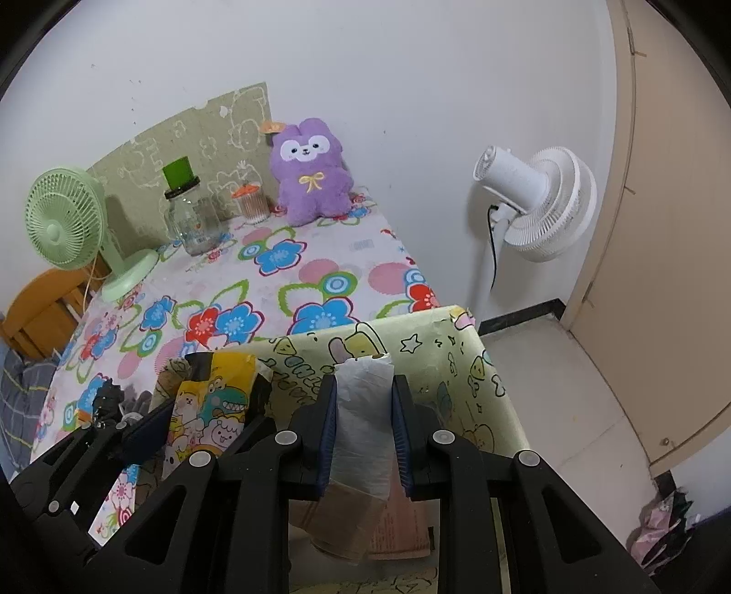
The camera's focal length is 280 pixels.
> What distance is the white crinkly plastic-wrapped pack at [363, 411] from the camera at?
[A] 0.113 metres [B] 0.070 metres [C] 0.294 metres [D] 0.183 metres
[A]
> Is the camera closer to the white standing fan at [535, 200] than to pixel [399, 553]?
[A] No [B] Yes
[A]
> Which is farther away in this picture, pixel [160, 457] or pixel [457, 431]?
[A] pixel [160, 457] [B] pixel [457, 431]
[B]
